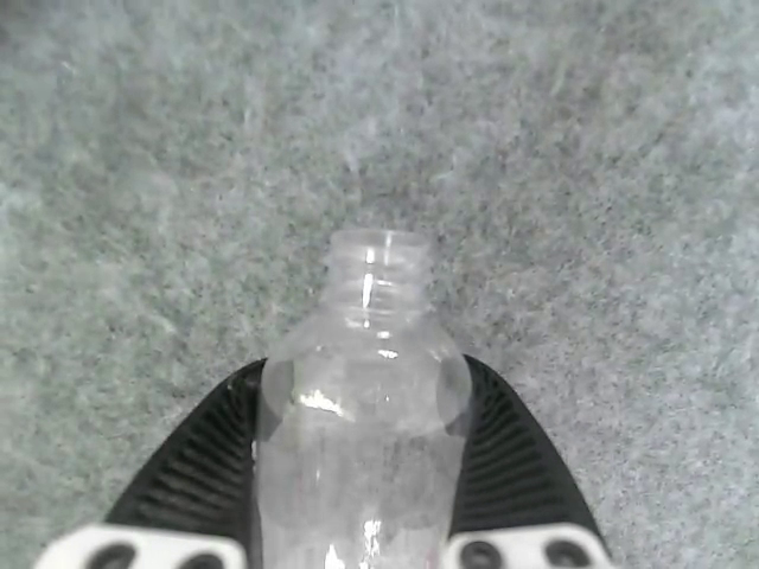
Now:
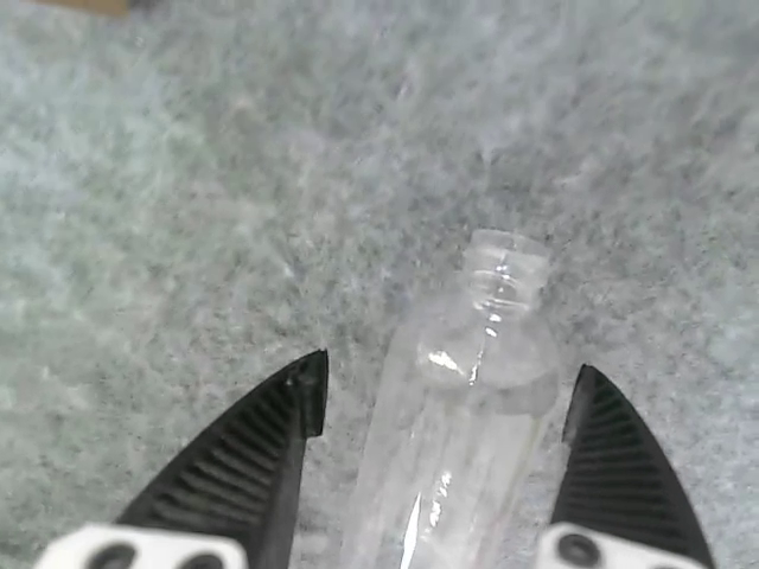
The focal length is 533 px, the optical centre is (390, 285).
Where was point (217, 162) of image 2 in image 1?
[65, 225]
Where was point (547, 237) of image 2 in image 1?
[439, 239]
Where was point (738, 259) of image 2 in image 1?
[640, 225]
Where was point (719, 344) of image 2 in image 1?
[646, 316]
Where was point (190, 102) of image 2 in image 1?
[22, 167]
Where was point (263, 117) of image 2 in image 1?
[102, 168]
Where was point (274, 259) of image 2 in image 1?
[151, 316]
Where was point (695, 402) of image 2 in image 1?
[639, 382]
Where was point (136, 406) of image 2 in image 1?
[32, 509]
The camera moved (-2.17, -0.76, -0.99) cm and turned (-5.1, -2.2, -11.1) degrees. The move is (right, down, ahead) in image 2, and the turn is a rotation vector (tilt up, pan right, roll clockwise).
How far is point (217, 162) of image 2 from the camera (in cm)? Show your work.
Same point in image 1: (65, 225)
Lens distortion: small
With the camera's turn undone = (65, 225) rotated by (5.1, 2.2, 11.1) degrees = (108, 119)
Disparity in x = 108 - 217 = -109 px
Pixels from centre = 108 - 390 = -282 px
Depth = (focal length × move right - pixels from centre × move ahead) / disparity = (533 × (-2.17) - (-282) × (-0.99)) / (-109) = (-1156.61 - 279.18) / (-109) = -1435.79 / (-109) = 13.2 cm
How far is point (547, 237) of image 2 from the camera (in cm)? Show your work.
Same point in image 1: (439, 239)
Lens distortion: small
With the camera's turn undone = (439, 239) rotated by (5.1, 2.2, 11.1) degrees = (473, 203)
Disparity in x = 473 - 547 = -74 px
Pixels from centre = 473 - 390 = 83 px
Depth = (focal length × move right - pixels from centre × move ahead) / disparity = (533 × (-2.17) - 83 × (-0.99)) / (-74) = (-1156.61 - (-82.17)) / (-74) = -1074.44 / (-74) = 14.5 cm
